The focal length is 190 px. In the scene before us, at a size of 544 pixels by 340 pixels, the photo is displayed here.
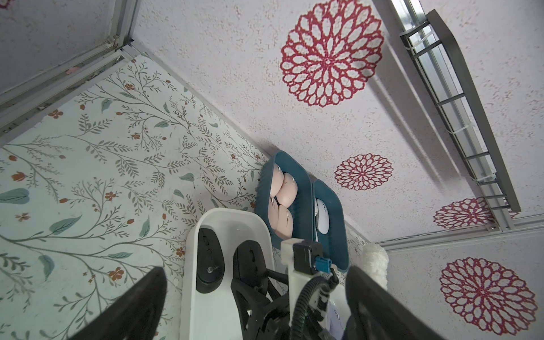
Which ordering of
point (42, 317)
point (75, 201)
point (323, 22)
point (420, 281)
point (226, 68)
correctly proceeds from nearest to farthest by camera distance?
point (42, 317)
point (75, 201)
point (323, 22)
point (226, 68)
point (420, 281)

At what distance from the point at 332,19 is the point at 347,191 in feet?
1.732

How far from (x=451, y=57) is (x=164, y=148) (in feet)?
1.586

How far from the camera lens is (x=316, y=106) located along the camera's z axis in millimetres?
505

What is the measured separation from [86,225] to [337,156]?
0.607 meters

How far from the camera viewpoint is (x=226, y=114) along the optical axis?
1.866 ft

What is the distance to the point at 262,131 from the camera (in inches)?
23.35

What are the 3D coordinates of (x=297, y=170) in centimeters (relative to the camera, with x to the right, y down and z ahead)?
(11.8, 0.6, 58.5)

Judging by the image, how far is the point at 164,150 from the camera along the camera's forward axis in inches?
14.91

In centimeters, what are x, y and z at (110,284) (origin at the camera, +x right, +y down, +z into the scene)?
(-19.7, 14.5, 25.4)

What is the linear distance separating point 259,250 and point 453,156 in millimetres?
605

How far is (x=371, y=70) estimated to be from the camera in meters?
0.422

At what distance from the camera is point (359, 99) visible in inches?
18.59

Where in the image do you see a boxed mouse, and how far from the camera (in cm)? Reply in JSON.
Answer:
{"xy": [209, 264], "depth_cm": 31.6}

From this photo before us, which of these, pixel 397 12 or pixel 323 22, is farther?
pixel 323 22

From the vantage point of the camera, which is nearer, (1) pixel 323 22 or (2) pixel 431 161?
(1) pixel 323 22

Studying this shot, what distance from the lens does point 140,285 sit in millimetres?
79

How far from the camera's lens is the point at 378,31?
1.216 ft
